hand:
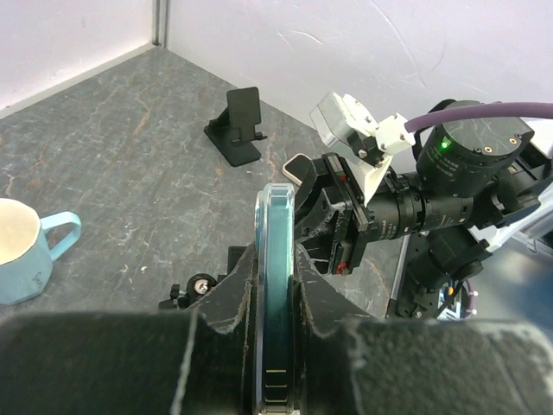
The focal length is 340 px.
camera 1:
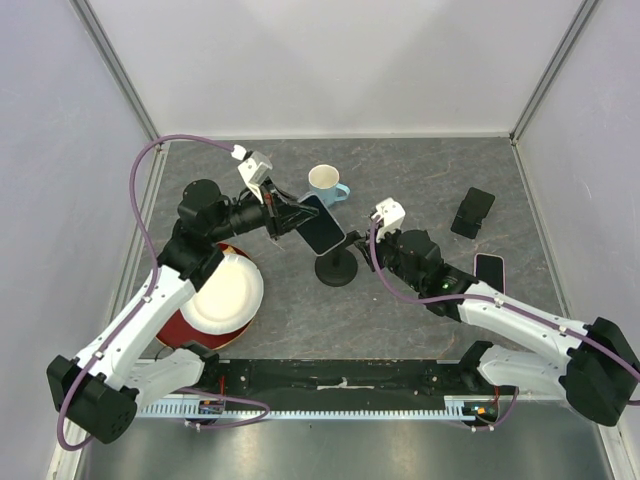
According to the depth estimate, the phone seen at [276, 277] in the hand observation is 4.1 inches from the camera.
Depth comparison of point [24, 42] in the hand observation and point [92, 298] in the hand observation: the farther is point [24, 42] in the hand observation.
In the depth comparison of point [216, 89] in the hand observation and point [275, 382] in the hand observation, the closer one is point [275, 382] in the hand observation.
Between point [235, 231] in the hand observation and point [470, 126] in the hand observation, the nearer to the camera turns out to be point [470, 126] in the hand observation.
